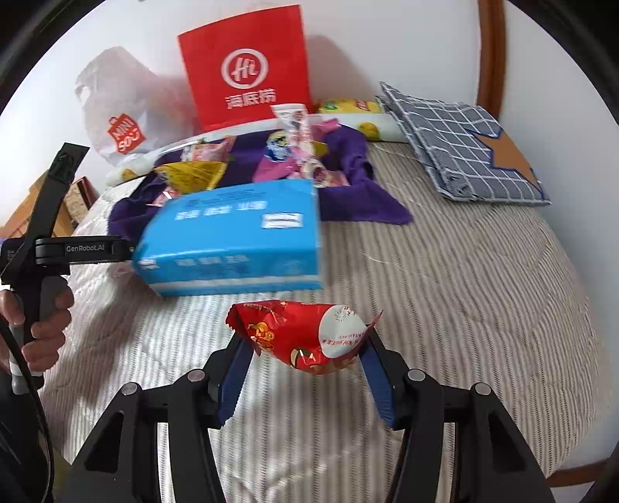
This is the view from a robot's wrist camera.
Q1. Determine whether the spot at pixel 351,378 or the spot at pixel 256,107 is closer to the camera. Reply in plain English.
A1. the spot at pixel 351,378

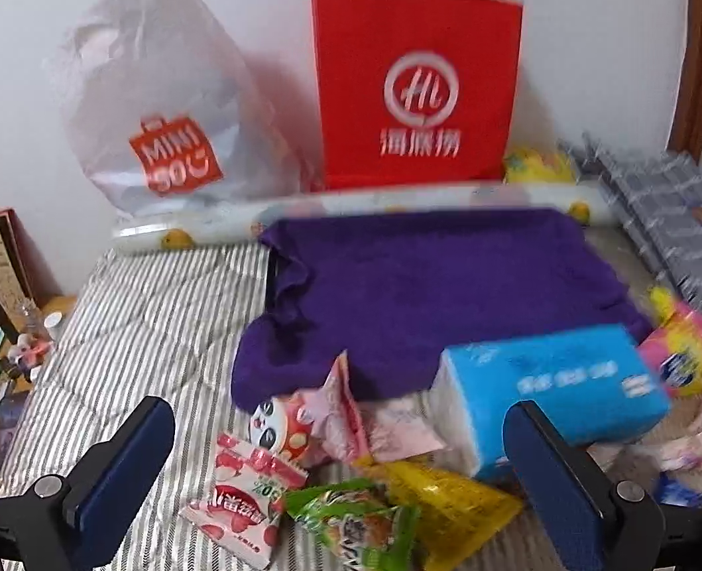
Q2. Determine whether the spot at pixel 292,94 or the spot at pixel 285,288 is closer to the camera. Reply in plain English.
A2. the spot at pixel 285,288

